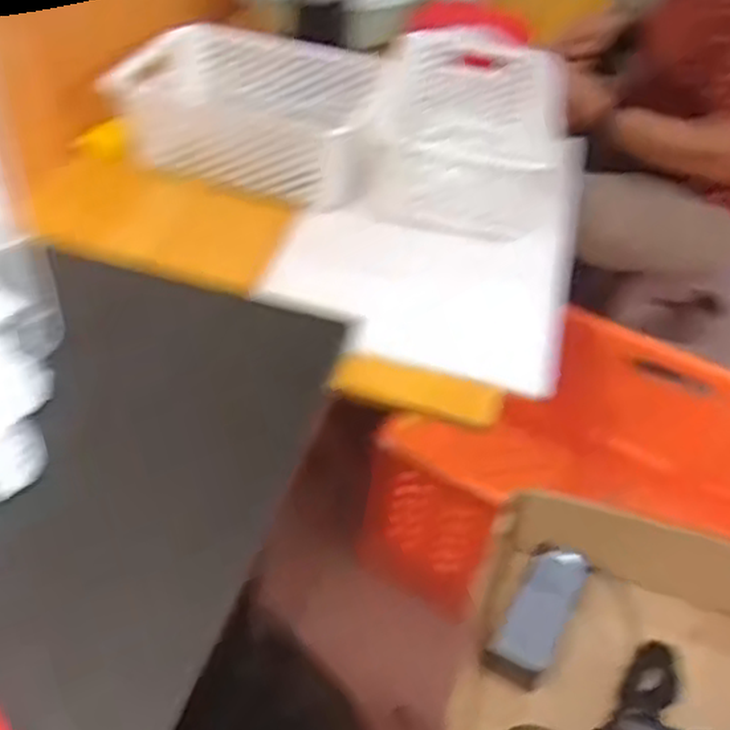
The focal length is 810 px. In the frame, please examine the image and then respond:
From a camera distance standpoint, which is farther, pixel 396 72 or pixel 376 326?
pixel 396 72

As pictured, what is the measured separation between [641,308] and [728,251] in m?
0.39

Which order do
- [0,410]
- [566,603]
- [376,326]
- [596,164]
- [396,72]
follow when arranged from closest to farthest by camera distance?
1. [0,410]
2. [566,603]
3. [376,326]
4. [396,72]
5. [596,164]

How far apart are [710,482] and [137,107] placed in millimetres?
1063

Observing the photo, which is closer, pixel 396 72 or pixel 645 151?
pixel 396 72

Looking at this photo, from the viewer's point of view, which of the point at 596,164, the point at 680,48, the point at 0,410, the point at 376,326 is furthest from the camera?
the point at 596,164

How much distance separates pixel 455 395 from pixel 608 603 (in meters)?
0.26

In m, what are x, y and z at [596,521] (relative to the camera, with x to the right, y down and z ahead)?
(0.243, 0.164, 0.848)

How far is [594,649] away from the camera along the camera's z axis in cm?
79.0

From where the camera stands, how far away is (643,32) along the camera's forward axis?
1249 mm

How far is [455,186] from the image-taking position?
973 mm

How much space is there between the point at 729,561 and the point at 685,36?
76.1 cm

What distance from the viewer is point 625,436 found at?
4.734ft

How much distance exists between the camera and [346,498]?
1.09 meters

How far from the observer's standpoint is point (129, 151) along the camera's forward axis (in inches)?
40.23

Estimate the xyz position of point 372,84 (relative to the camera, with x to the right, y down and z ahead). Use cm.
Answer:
(1.0, -35.7, 103.0)

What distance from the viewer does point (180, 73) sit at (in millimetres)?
1043

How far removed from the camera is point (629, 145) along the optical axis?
4.186 ft

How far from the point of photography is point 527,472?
1325 millimetres

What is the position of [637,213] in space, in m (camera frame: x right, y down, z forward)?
(0.458, -0.253, 1.354)

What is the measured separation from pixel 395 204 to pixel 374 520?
0.42 m

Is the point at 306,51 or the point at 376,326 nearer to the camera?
the point at 376,326

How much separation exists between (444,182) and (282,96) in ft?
0.81
